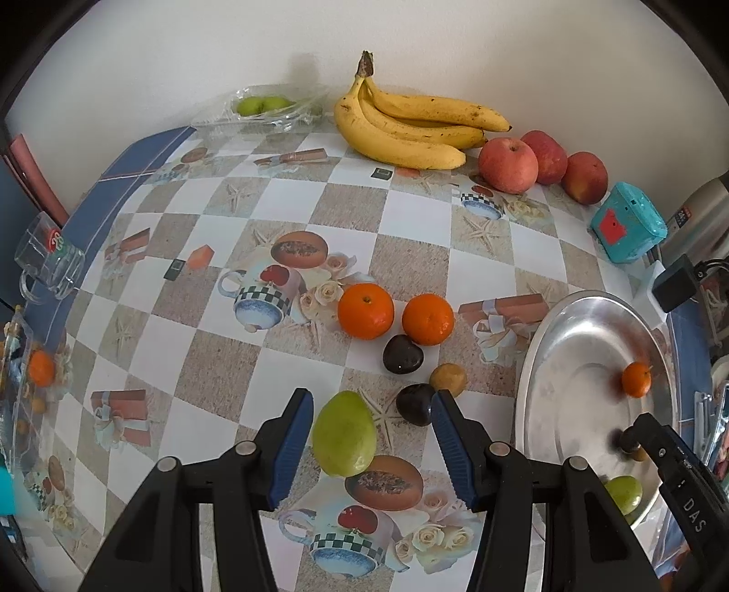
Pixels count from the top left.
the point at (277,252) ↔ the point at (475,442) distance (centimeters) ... 22.0
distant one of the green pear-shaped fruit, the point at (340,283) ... point at (340,283)
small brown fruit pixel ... (449,379)
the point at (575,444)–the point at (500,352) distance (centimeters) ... 11.2
